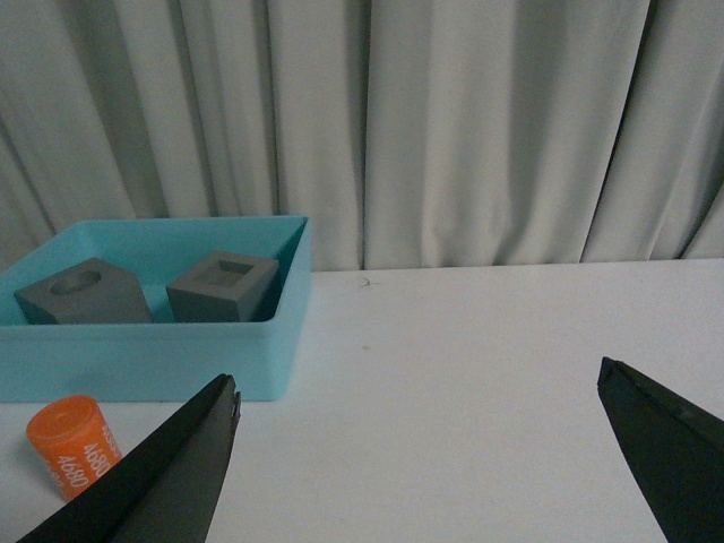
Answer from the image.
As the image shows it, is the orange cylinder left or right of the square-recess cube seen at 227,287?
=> left
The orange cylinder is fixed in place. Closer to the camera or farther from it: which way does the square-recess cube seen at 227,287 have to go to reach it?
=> closer
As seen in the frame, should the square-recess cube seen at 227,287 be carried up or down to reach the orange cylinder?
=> down
